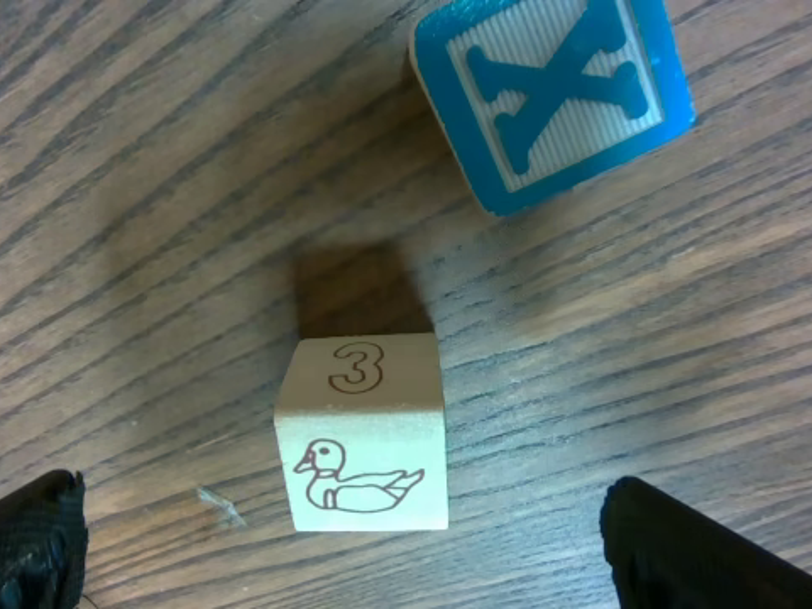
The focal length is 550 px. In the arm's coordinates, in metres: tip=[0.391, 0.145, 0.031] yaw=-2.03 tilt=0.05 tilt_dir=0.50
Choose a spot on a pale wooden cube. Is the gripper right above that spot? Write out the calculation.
Pale wooden cube: at (357, 415)
Where the gripper would land: (359, 478)
Gap right in the image ~ 0.000 m
Gap up in the image ~ 0.014 m
Image right, in the arm's axes = (cos(yaw), sin(yaw)) = (cos(-2.03), sin(-2.03)) = (-0.443, -0.896)
Image up, in the arm's axes = (-sin(yaw), cos(yaw)) = (0.896, -0.443)
Move = gap right * image right + gap up * image up = 0.000 * (-0.443, -0.896) + 0.014 * (0.896, -0.443) = (0.013, -0.006) m
Target = tip + move = (0.391, 0.145) + (0.013, -0.006) = (0.404, 0.139) m
Length of the move = sqrt(0.013**2 + (-0.006)**2) = 0.014 m
Lined up (within 0.02 m)? 0.014 < 0.02, so yes
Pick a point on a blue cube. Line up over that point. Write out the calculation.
Blue cube: at (554, 78)
Where the gripper would land: (359, 478)
Gap right in the image ~ 0.025 m
Gap up in the image ~ 0.068 m
Image right, in the arm's axes = (cos(yaw), sin(yaw)) = (cos(-2.03), sin(-2.03)) = (-0.443, -0.896)
Image up, in the arm's axes = (-sin(yaw), cos(yaw)) = (0.896, -0.443)
Move = gap right * image right + gap up * image up = 0.025 * (-0.443, -0.896) + 0.068 * (0.896, -0.443) = (0.050, -0.053) m
Target = tip + move = (0.391, 0.145) + (0.050, -0.053) = (0.441, 0.092) m
Length of the move = sqrt(0.050**2 + (-0.053)**2) = 0.073 m
Lined up before moving (within 0.02 m)? 0.073 >= 0.02, so no
